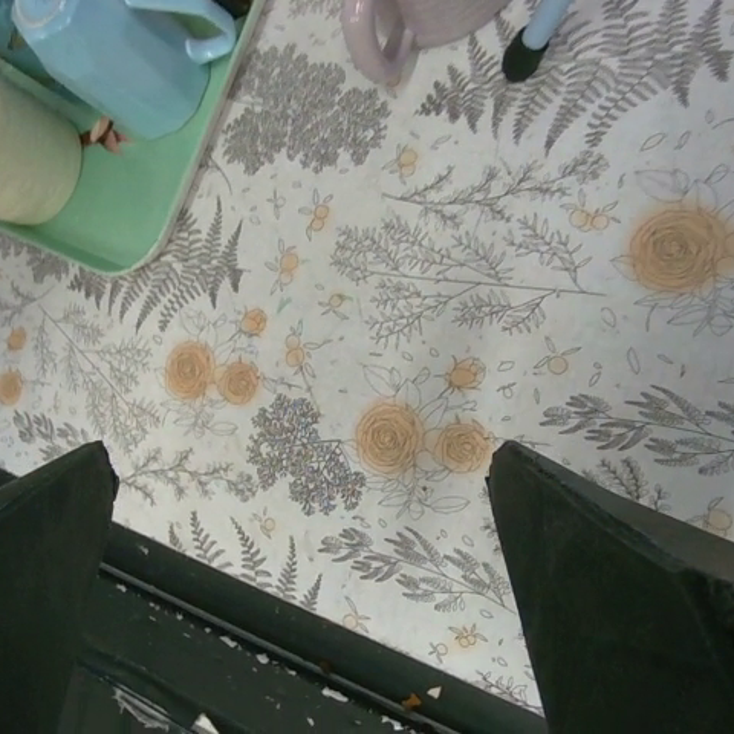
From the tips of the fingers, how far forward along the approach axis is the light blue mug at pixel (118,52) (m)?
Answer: The light blue mug at pixel (118,52) is 0.33 m ahead.
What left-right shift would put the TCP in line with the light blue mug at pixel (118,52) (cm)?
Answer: Estimate: 11 cm left.
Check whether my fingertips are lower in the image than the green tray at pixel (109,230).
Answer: Yes.
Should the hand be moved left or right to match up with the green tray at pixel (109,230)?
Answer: The green tray at pixel (109,230)? left.
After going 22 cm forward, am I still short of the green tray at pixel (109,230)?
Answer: Yes
